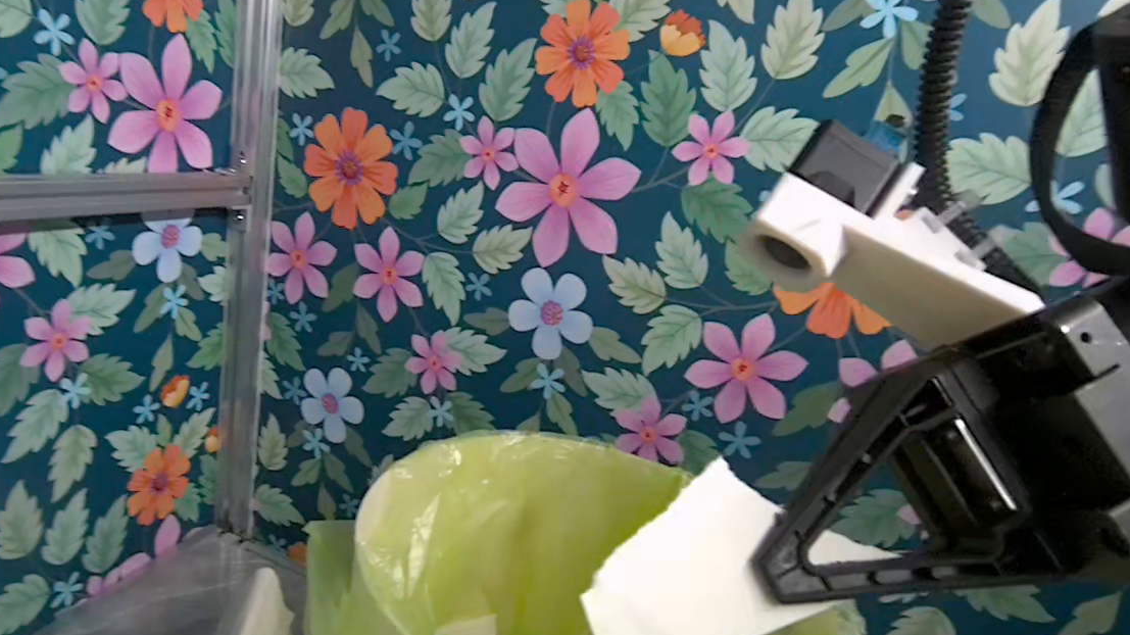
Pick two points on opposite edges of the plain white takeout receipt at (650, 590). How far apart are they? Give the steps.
True span ≈ 6.1 cm
Opposite edges: (588, 618), (760, 541)
Span in the image = sqrt((760 - 588)^2 + (618 - 541)^2) = 188 px
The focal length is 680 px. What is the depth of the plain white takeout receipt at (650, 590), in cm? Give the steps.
Depth = focal length * true span / span in the image = 680 * 6.1 / 188 = 22.1 cm
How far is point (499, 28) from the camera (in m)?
0.672
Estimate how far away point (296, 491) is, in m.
0.879
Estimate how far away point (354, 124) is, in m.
0.750
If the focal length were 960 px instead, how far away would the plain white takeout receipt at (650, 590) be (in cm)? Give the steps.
Depth = focal length * true span / span in the image = 960 * 6.1 / 188 = 31.1 cm
